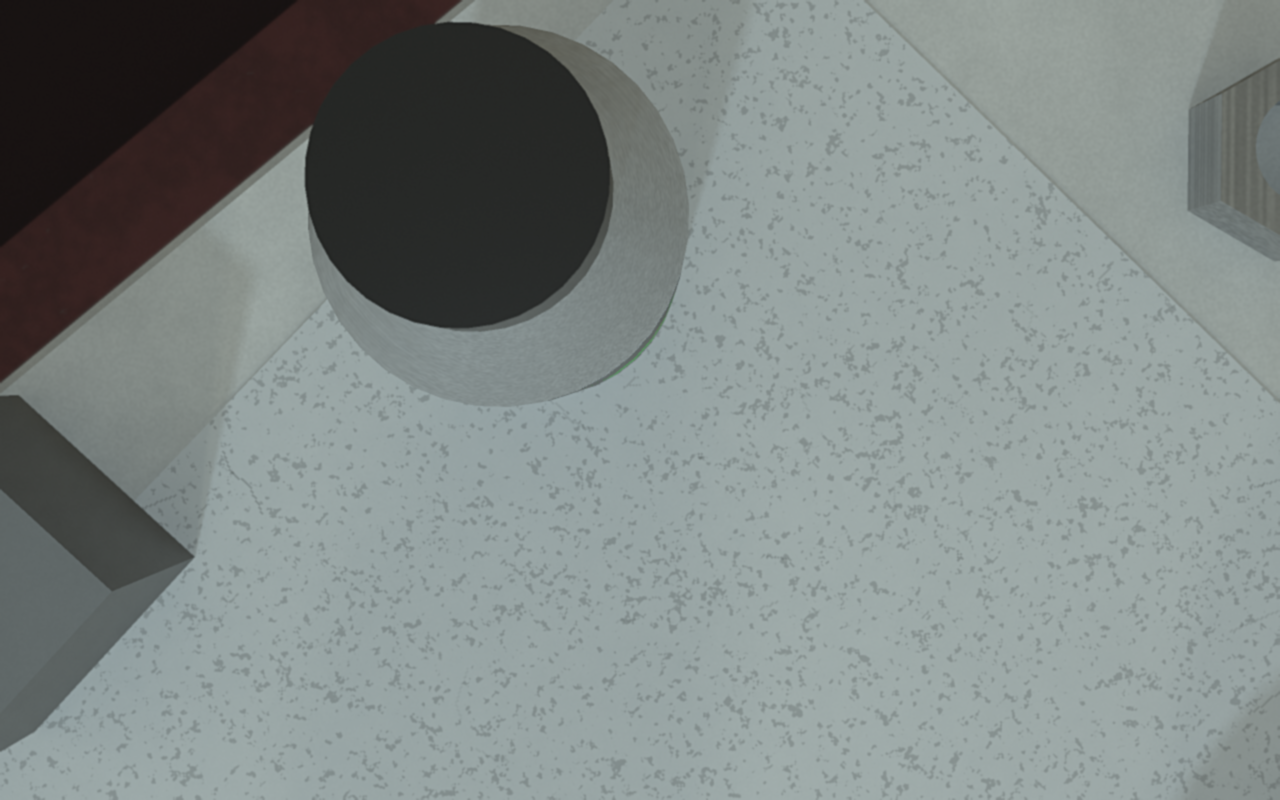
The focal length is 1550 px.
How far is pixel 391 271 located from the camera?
151mm

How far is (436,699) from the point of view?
0.286m

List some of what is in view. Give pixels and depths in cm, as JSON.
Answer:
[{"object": "bottle", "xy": [495, 212], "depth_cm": 15.1}]

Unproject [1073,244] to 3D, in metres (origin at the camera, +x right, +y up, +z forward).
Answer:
(0.079, 0.029, 0.284)

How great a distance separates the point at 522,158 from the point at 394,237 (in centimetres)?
1.5

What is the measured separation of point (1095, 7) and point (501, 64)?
169 millimetres

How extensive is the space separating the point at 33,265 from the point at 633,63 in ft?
3.047

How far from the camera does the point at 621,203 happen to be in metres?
0.172

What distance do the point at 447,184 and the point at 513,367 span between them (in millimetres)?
34

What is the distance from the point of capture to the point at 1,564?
0.242m

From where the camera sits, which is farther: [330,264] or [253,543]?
[253,543]

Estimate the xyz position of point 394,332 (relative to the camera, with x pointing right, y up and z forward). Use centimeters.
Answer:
(-2.8, 0.8, 17.9)

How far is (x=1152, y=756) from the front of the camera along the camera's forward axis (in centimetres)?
28.5

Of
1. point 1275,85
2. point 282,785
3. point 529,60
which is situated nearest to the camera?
point 529,60

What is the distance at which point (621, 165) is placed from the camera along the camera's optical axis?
173 mm

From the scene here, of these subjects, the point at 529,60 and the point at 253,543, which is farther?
the point at 253,543

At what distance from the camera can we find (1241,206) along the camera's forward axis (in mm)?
267

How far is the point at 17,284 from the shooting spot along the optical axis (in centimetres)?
110.5
